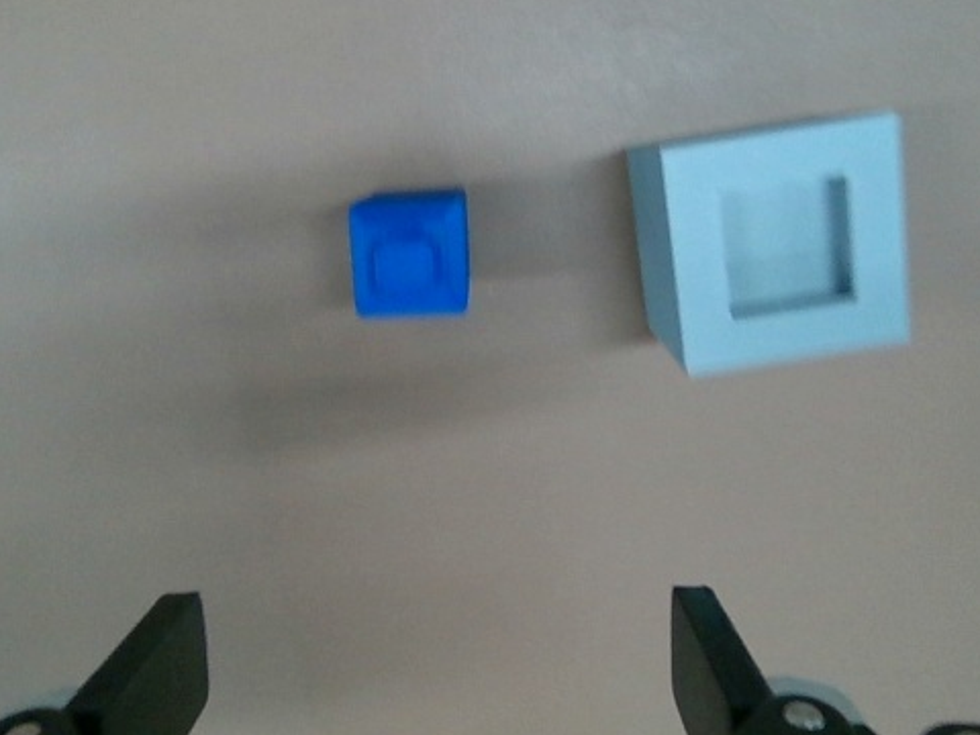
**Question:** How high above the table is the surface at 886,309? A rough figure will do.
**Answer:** Approximately 8 cm

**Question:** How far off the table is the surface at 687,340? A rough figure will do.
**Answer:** Approximately 8 cm

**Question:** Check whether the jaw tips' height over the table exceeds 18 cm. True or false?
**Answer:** True

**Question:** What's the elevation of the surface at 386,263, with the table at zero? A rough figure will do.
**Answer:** Approximately 7 cm

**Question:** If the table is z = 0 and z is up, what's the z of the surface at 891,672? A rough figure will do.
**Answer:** Approximately 0 cm

